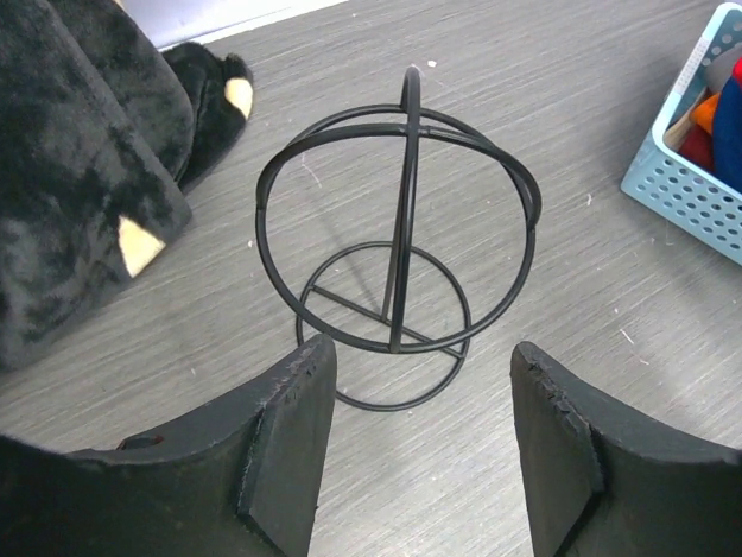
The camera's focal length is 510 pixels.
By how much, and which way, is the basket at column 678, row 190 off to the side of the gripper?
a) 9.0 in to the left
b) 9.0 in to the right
b
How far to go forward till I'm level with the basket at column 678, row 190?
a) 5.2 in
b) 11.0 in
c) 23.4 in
b
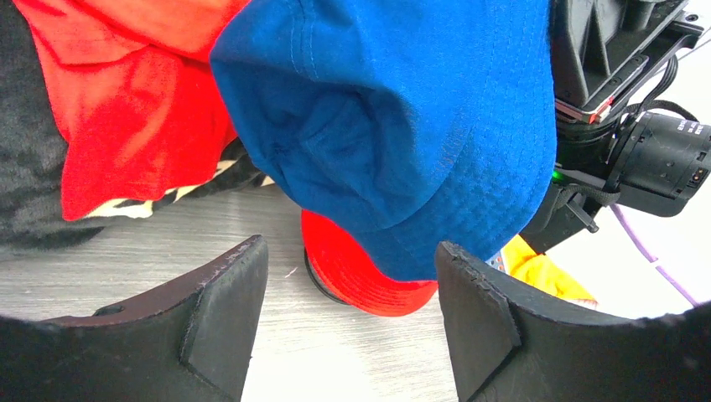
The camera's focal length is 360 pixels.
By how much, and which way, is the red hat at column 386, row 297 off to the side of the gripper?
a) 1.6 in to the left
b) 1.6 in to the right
b
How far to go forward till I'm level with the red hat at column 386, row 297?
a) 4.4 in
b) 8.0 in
a
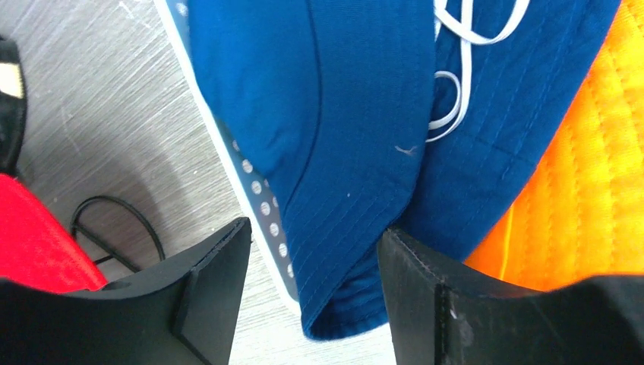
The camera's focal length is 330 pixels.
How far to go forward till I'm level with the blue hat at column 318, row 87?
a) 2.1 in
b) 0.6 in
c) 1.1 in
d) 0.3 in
a
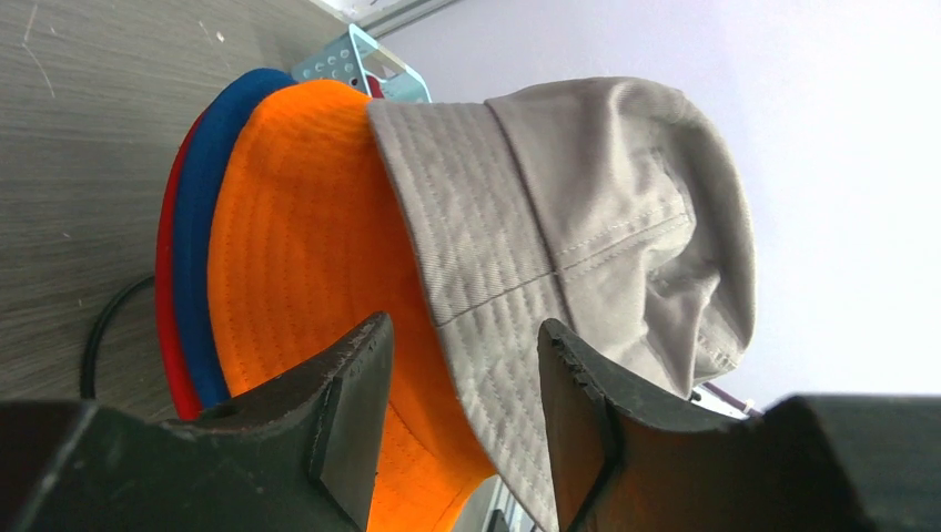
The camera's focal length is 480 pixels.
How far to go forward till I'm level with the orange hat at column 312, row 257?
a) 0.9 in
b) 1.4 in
b
